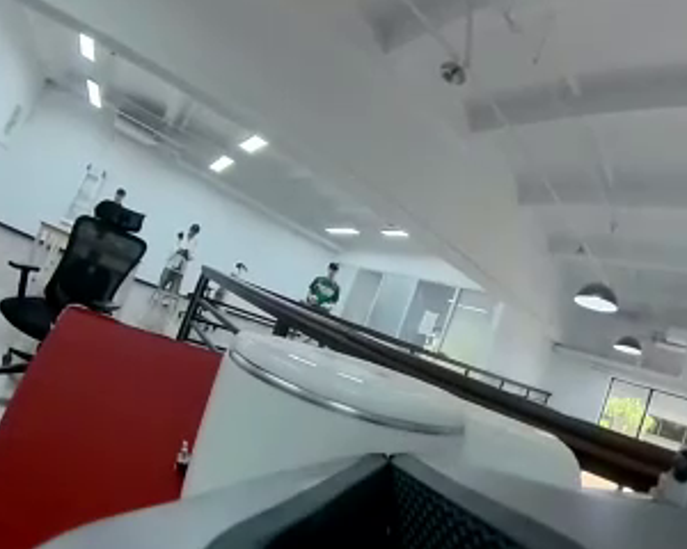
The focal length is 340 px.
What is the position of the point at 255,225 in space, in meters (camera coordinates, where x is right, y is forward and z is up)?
(-1.507, 5.854, 0.838)

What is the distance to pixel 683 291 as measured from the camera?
3843 millimetres

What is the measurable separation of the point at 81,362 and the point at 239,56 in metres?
2.406

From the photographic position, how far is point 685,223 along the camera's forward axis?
2.977 meters

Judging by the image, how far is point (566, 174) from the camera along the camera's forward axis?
3655 millimetres

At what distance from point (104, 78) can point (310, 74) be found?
387.7 centimetres

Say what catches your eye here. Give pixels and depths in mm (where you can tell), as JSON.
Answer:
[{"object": "kettle", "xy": [305, 417]}, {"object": "railing", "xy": [466, 385], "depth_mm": 620}]

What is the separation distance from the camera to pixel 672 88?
73.44 inches

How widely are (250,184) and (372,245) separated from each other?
2221mm

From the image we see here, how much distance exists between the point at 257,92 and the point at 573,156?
3.306m

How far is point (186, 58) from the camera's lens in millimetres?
2054

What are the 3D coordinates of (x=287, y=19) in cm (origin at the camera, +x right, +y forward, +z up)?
(-46.6, 235.5, 197.9)

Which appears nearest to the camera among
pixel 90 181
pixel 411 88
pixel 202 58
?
pixel 202 58

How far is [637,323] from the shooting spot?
4.615 metres

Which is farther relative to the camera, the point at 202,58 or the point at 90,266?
the point at 202,58

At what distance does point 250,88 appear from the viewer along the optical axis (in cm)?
233.2

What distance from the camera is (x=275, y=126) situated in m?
2.490

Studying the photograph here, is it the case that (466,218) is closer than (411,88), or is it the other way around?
(411,88)
